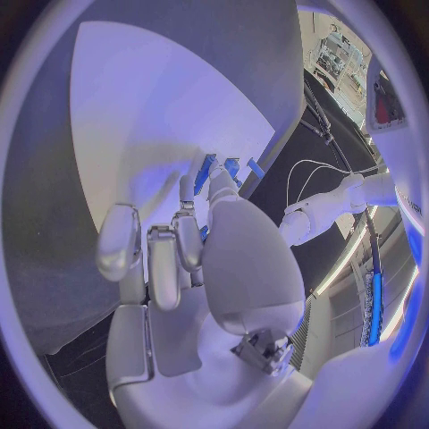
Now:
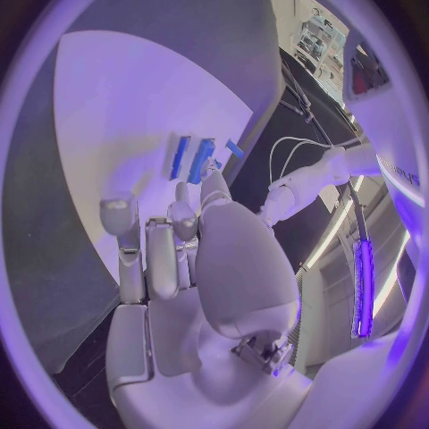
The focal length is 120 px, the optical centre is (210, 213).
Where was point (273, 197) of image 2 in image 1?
[288, 220]
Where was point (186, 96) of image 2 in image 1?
[214, 111]
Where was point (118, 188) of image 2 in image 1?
[135, 198]
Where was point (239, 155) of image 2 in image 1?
[259, 173]
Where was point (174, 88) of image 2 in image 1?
[203, 101]
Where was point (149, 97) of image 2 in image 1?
[176, 108]
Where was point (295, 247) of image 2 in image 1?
[306, 272]
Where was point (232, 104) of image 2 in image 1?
[257, 123]
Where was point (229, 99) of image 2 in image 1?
[254, 118]
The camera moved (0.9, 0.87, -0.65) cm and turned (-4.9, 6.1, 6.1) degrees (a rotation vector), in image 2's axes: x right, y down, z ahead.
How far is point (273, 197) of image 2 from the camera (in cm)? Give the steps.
In image 1: (288, 220)
Lens distortion: too large to triangulate
Depth ≈ 35.3 cm
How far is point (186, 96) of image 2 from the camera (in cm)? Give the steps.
In image 1: (214, 111)
Lens distortion: too large to triangulate
Depth ≈ 10.1 cm
